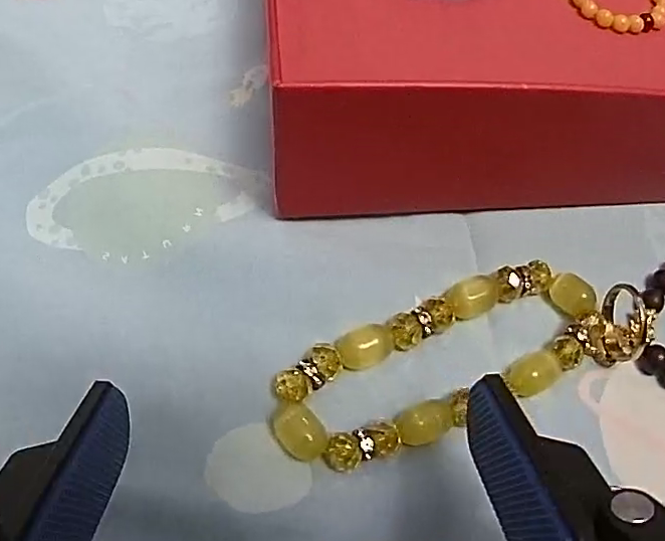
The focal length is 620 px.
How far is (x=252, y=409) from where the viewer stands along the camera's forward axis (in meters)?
0.144

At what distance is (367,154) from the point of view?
0.482 ft

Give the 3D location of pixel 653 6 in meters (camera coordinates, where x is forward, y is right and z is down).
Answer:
(0.238, 0.150, -0.117)

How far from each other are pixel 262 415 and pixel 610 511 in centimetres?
8.7

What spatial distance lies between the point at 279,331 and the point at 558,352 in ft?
0.235

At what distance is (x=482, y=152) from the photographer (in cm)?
15.0

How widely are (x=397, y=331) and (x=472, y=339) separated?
2.1cm

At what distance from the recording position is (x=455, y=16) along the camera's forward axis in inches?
8.70

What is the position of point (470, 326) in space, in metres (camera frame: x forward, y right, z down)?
(0.158, 0.036, 0.015)

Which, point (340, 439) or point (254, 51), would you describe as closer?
point (340, 439)

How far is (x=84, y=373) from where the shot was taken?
145 millimetres

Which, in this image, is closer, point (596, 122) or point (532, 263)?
point (596, 122)

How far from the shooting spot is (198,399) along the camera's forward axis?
14.4cm

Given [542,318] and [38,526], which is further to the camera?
[542,318]

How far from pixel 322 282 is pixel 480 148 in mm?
53

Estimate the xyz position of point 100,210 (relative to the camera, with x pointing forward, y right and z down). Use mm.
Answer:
(169, -67, -17)

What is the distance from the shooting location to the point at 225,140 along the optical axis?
0.183m

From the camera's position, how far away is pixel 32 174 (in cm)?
17.4

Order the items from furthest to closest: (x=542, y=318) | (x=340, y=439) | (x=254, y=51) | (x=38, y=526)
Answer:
(x=254, y=51) > (x=542, y=318) > (x=340, y=439) > (x=38, y=526)

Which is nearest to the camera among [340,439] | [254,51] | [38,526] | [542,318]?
[38,526]

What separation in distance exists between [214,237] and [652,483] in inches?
5.30

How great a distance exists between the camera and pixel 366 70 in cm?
20.1
